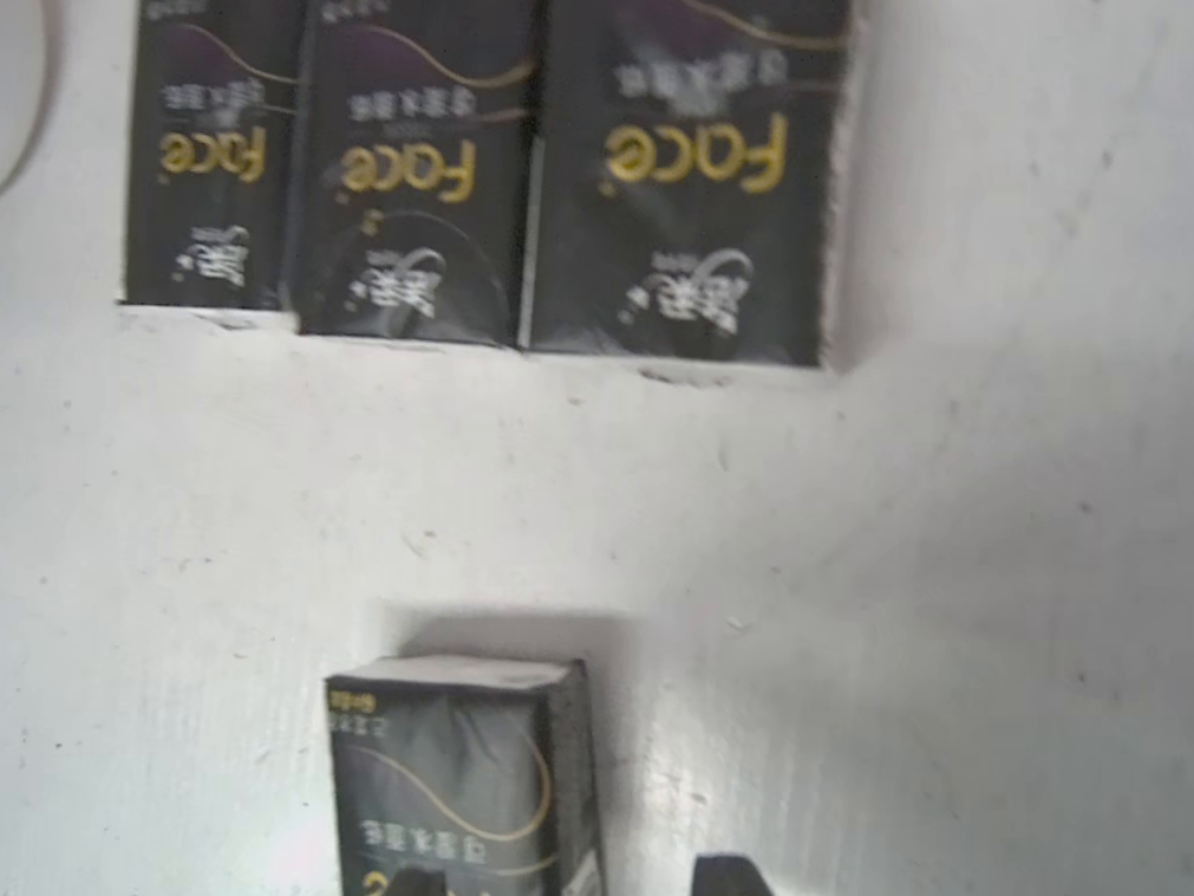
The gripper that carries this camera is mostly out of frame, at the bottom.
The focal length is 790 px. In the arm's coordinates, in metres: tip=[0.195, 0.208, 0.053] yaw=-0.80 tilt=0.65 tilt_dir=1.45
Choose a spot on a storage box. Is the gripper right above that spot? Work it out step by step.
Storage box: pixel (708, 7)
Spot straight below the gripper: (642, 754)
Error right in the picture ≈ 0.017 m
Error up in the picture ≈ 0.105 m
Picture right, in the arm's axes = (cos(yaw), sin(yaw)) = (cos(-0.80), sin(-0.80)) = (0.697, -0.717)
Picture up, in the arm's axes = (-sin(yaw), cos(yaw)) = (0.717, 0.697)
Move = error right × picture right + error up × picture up = 0.017 × (0.697, -0.717) + 0.105 × (0.717, 0.697) = (0.087, 0.061) m
New position = tip + move = (0.195, 0.208) + (0.087, 0.061) = (0.282, 0.269) m
Length of the move = √(0.087² + 0.061²) = 0.106 m
Lined up (within 0.02 m)? 0.106 ≥ 0.02, so no
